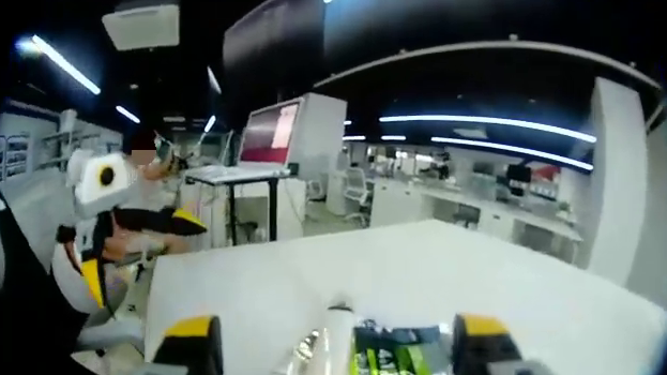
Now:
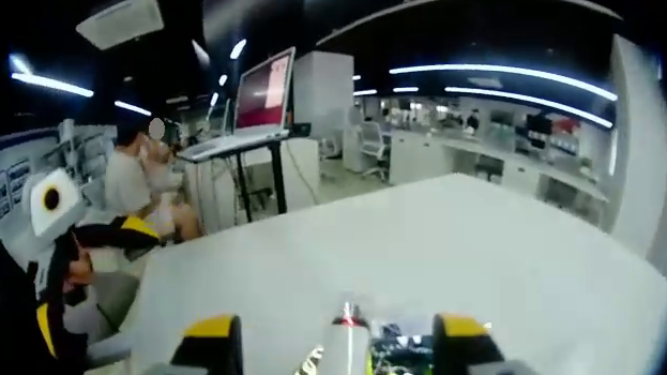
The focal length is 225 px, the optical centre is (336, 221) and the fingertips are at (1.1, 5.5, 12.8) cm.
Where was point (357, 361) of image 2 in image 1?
[344, 340]
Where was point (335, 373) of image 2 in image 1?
[329, 346]
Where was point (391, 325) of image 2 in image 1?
[369, 320]
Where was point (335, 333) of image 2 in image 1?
[330, 319]
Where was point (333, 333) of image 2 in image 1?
[328, 319]
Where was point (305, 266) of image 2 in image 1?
[298, 280]
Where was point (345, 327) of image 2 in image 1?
[340, 313]
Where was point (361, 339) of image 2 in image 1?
[349, 325]
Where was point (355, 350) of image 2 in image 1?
[344, 332]
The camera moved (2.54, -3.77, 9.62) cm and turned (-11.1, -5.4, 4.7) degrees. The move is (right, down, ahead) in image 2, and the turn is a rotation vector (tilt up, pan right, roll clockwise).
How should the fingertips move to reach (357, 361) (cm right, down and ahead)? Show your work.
Same point in image 1: (344, 340)
Lens distortion: too large to triangulate
Depth: about 15.8 cm
Right of the camera: about 1.7 cm
Down from the camera: about 11.5 cm
From the fingertips = (right, down, depth) - fingertips = (1.7, 11.5, 15.8) - (1.1, 5.5, 12.8) = (0.6, 6.0, 3.0) cm
Is that point where the fingertips would close? no
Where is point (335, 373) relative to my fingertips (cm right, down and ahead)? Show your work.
Same point in image 1: (329, 346)
Lens distortion: too large to triangulate
Depth: about 14.8 cm
Right of the camera: about 0.0 cm
Down from the camera: about 12.0 cm
From the fingertips = (right, down, depth) - fingertips = (0.0, 12.0, 14.8) - (1.1, 5.5, 12.8) = (-1.1, 6.5, 2.0) cm
Is that point where the fingertips would close? no
